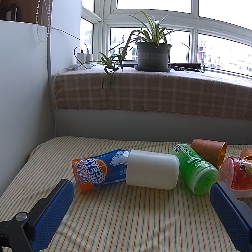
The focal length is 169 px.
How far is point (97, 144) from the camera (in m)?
0.484
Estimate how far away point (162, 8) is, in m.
1.004
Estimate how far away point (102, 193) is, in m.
0.310
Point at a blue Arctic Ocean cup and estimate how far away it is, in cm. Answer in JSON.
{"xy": [96, 171], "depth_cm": 29.4}
